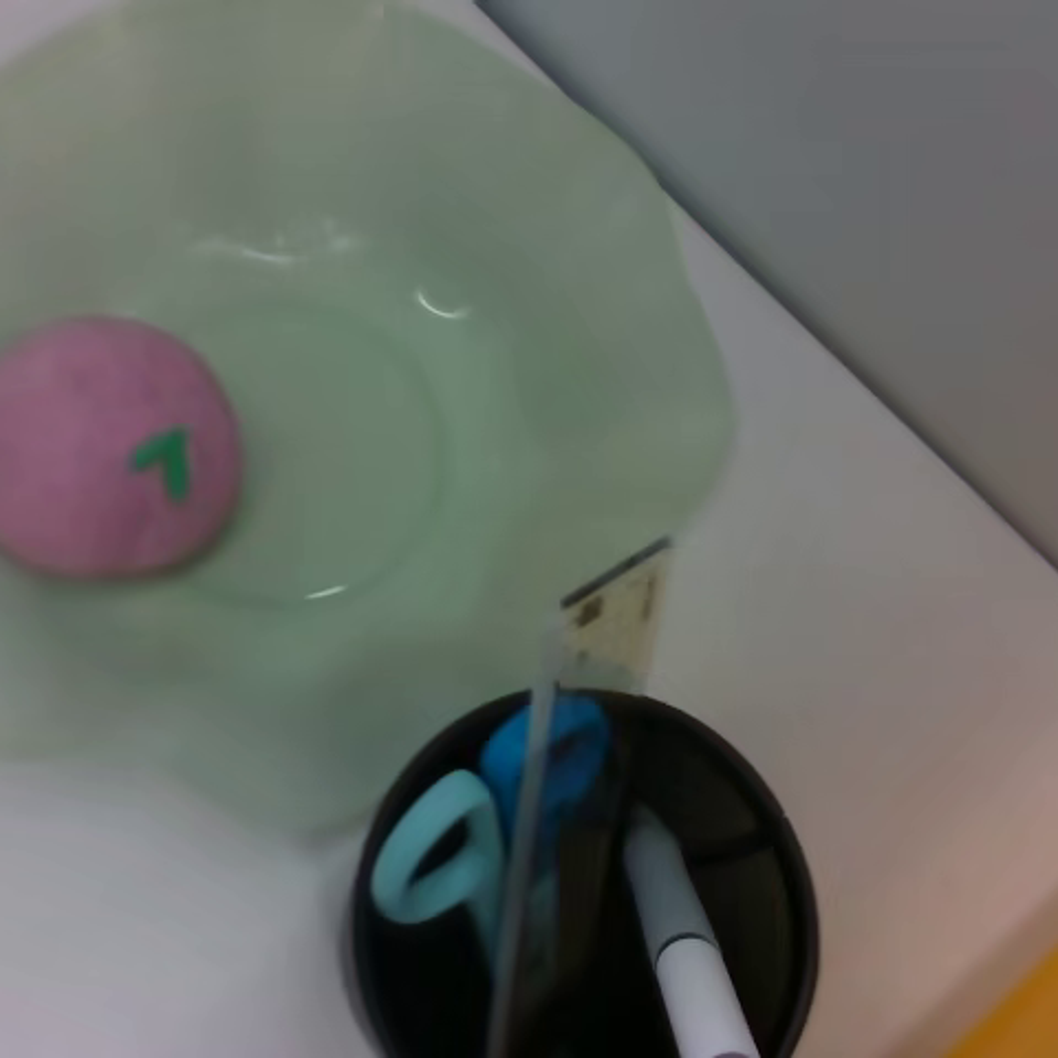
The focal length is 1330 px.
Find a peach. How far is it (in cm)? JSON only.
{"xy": [100, 446], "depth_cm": 30.5}
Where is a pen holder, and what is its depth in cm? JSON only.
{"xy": [750, 838], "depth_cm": 24.6}
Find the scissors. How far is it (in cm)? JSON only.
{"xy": [486, 805], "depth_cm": 23.5}
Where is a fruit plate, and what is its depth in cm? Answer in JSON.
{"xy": [441, 199], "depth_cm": 36.9}
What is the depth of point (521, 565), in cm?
35.8
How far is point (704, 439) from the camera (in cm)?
33.7
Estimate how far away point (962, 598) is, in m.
0.373
